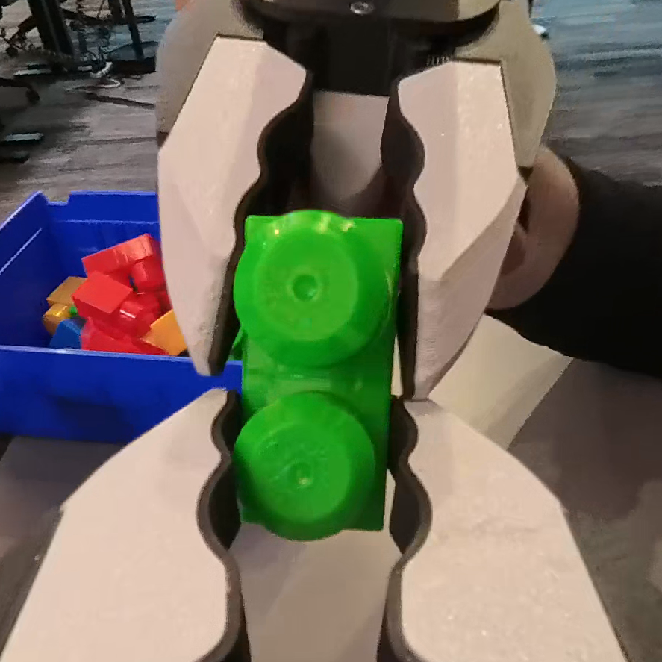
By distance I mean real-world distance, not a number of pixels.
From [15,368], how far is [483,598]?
1.276 ft

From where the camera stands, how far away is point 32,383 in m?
0.400

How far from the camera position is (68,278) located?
0.582 m

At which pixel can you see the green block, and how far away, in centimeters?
(314,375), 11.6 centimeters

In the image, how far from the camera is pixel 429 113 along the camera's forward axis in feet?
0.503

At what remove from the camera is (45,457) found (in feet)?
1.440

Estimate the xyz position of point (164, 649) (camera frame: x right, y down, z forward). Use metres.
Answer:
(-0.020, 0.038, 0.064)

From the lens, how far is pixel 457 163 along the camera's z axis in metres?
0.142

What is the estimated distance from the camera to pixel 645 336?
15.71 inches

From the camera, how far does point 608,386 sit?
46.5 centimetres

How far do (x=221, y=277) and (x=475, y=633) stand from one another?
0.267 feet

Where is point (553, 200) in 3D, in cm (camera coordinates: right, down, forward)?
(10.5, -5.6, 30.6)

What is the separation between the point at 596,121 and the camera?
2.905 m
